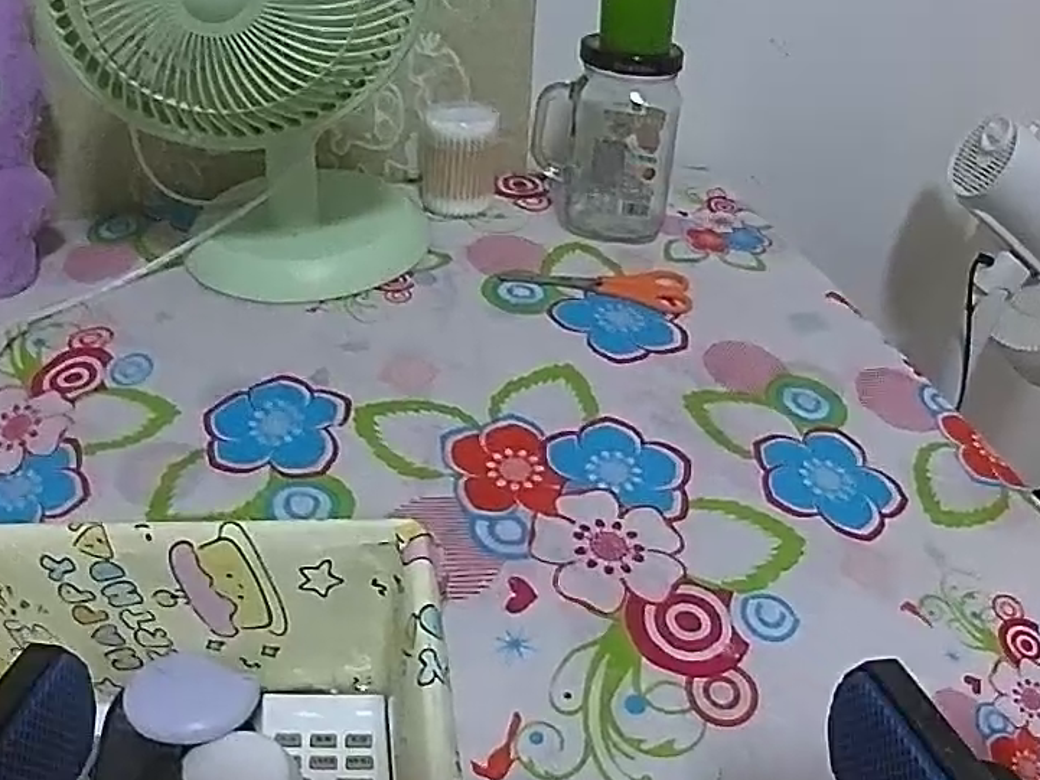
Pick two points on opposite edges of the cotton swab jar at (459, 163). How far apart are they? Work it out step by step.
Actual span ~ 8.8 cm
Edges: (459, 101), (459, 218)
Span in pixels = 218 - 101 = 117 px
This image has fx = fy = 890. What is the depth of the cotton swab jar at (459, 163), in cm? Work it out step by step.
Depth = focal length * actual span / span in pixels = 890 * 8.8 / 117 = 66.9 cm
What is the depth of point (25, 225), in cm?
55.2
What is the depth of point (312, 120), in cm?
47.9
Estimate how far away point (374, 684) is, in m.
0.300
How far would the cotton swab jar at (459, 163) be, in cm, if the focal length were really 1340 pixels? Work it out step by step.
Depth = focal length * actual span / span in pixels = 1340 * 8.8 / 117 = 100.8 cm
